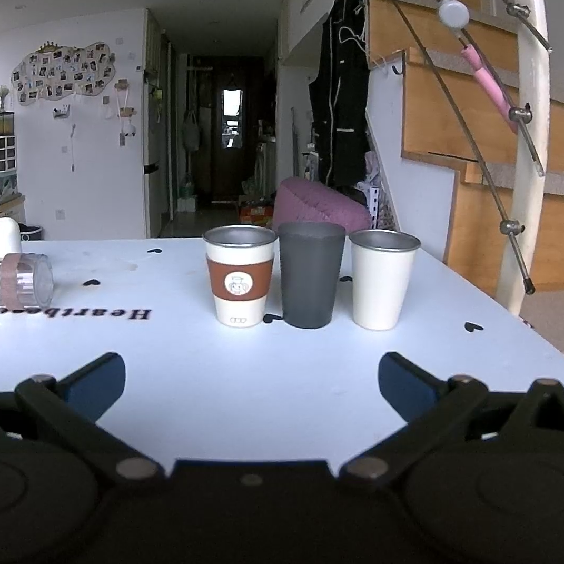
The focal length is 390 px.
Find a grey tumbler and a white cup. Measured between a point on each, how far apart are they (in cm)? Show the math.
Grey tumbler: at (309, 246), depth ≈ 39.9 cm
White cup: at (382, 255), depth ≈ 38.8 cm
Difference in the image plane ≈ 7.6 cm
Depth difference = 39.9 - 38.8 = 1.1 cm
Distance = √(difference in the image plane² + depth difference²) = √(7.6² + 1.1²) = 7.7 cm
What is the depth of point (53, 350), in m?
0.369
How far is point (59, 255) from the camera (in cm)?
66.3
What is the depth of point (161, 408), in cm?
29.9
